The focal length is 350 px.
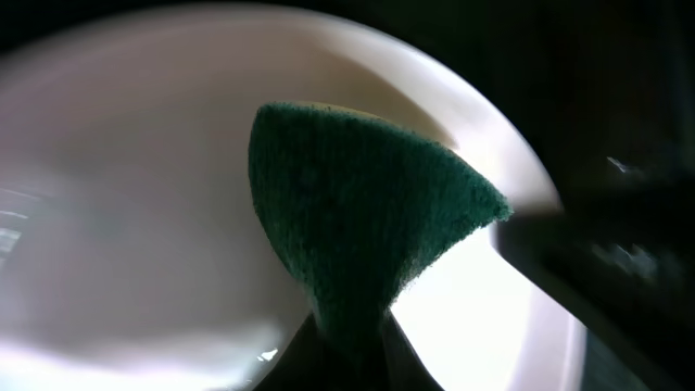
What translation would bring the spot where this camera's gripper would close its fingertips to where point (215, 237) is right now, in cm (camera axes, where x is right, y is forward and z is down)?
(-3.9, 0.9, -2.2)

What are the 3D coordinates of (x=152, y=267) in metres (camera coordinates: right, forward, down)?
(-0.057, 0.101, 0.021)

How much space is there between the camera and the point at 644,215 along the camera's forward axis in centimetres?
8.5

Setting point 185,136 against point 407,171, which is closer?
point 407,171

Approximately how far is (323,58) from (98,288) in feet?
0.300

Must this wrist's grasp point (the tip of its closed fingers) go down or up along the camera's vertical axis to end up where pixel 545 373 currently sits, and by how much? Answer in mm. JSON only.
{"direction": "down", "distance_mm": 34}

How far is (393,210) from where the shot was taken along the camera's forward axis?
78 millimetres

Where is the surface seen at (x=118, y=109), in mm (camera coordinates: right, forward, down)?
(-62, 93, -23)

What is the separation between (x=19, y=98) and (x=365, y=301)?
0.097 meters

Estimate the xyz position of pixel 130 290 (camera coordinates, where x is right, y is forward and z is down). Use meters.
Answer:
(-0.064, 0.101, 0.027)

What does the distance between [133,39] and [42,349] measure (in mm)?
88

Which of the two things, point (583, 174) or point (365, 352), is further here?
point (583, 174)

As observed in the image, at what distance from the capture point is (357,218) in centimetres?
7.8

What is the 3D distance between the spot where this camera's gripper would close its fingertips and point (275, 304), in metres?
0.027

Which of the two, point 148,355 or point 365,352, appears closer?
point 365,352

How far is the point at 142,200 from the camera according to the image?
98mm

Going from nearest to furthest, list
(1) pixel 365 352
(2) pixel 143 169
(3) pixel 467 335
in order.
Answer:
(1) pixel 365 352, (2) pixel 143 169, (3) pixel 467 335

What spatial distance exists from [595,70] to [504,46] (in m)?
0.040

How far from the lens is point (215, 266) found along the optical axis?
0.105m

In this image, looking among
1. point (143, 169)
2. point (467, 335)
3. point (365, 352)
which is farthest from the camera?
point (467, 335)

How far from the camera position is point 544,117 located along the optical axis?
0.408 feet

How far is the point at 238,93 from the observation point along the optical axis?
100mm

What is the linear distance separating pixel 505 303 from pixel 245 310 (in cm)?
9.0

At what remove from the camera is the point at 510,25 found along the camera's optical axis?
0.382 feet

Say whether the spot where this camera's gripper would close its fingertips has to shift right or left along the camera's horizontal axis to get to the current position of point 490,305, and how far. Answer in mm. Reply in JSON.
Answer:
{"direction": "right", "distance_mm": 51}

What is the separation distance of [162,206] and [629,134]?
0.167 m

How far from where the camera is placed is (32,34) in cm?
8.2
